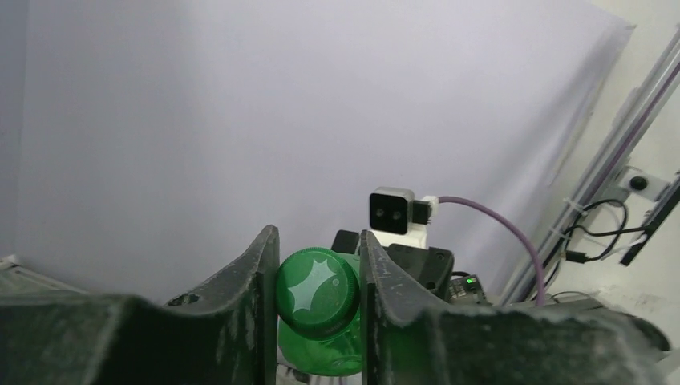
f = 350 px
> What's the range from the camera to the spot at (x=335, y=208)?
about 66.6 cm
> farther from camera: the spot at (x=608, y=120) or the spot at (x=254, y=295)?
the spot at (x=608, y=120)
> The spot at (x=70, y=168) is further than the spot at (x=617, y=172) by how much?
about 11.5 cm
